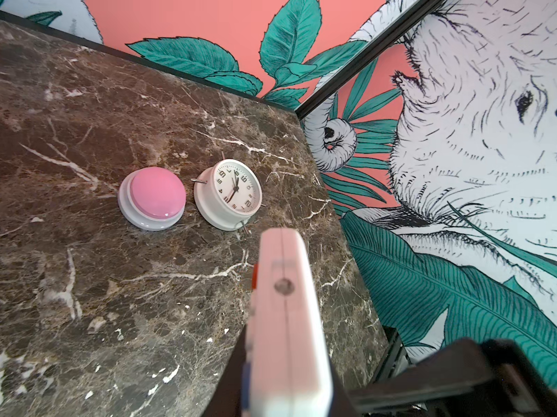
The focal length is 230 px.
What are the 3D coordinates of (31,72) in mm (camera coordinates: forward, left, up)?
(289, 313, 161)

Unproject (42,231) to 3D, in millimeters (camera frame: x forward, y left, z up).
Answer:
(249, 251, -23)

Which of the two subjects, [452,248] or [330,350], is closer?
[330,350]

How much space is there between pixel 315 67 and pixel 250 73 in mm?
198

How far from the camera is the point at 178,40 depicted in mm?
444

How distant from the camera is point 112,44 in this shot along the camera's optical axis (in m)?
0.40

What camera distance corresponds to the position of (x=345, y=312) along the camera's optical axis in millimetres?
578

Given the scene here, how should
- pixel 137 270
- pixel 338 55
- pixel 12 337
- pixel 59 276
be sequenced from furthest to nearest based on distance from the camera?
pixel 338 55 > pixel 137 270 > pixel 59 276 > pixel 12 337

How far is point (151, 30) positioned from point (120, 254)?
0.37 metres

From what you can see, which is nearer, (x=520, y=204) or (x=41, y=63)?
(x=41, y=63)

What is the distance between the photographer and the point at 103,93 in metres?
0.34

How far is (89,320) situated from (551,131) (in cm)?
83.3

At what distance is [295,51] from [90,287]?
61.2 cm

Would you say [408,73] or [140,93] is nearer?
[140,93]

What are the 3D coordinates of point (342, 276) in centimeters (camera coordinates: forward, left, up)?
(62.2, -16.7, -16.6)

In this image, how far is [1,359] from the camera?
0.672 feet

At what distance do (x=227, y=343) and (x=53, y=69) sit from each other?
42.7cm

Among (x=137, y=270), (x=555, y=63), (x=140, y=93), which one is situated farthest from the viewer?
(x=555, y=63)

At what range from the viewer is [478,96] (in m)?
0.54

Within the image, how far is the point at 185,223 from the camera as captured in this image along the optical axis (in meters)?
0.36

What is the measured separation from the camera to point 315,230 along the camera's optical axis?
2.003 feet

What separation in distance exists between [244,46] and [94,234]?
46.1 cm

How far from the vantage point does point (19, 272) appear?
0.749 ft
